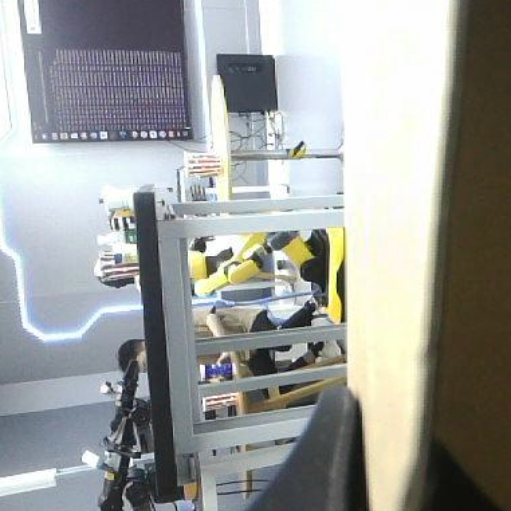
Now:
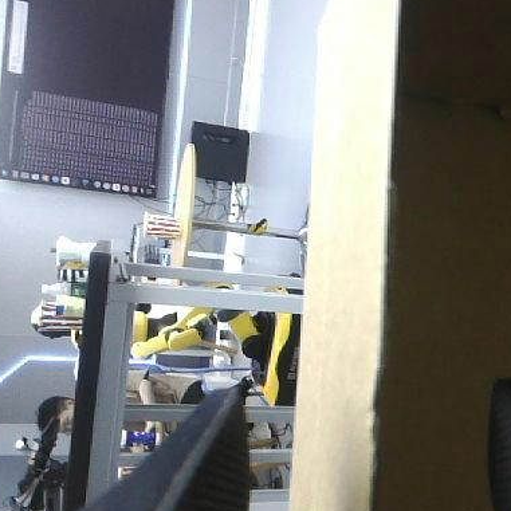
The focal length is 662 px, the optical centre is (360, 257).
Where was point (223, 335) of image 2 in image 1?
[280, 265]
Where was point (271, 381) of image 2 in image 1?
[333, 300]
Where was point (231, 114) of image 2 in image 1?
[253, 41]
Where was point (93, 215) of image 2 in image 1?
[136, 165]
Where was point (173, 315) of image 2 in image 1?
[229, 250]
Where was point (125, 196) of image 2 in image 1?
[163, 142]
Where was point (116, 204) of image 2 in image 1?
[156, 151]
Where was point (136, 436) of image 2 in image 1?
[213, 369]
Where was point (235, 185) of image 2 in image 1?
[268, 114]
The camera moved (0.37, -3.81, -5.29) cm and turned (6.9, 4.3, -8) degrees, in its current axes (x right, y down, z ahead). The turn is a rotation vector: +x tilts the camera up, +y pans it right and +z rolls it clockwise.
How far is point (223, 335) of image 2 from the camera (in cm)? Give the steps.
Match in image 1: (280, 265)
Lens distortion: small
With the camera's turn undone = (280, 265) rotated by (-6.9, -4.3, 8) degrees = (222, 331)
Parallax in y = 331 − 335 = -4 px, too small to triangulate
Depth by eye ≈ 468.5 cm
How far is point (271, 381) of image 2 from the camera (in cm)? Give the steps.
Match in image 1: (333, 300)
Lens distortion: small
With the camera's turn undone = (333, 300) rotated by (-6.9, -4.3, 8) degrees = (271, 374)
Parallax in y = 374 − 381 = -7 px, too small to triangulate
Depth by eye ≈ 379.7 cm
